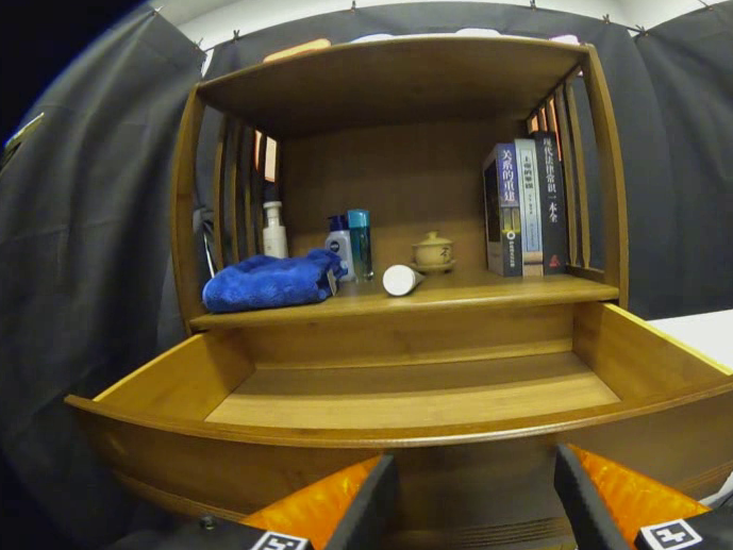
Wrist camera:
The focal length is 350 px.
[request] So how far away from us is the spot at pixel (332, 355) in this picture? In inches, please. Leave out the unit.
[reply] 19.4
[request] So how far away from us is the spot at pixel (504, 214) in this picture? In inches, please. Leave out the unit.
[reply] 20.0
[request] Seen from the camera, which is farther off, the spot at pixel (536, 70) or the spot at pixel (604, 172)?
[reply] spot at pixel (536, 70)
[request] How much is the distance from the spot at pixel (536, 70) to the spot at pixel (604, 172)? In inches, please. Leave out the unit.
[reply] 10.0
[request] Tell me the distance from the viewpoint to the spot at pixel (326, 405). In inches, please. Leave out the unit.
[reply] 15.1
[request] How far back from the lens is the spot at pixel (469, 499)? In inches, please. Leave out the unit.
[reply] 4.8
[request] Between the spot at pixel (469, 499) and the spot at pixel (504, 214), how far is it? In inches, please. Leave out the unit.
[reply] 18.9
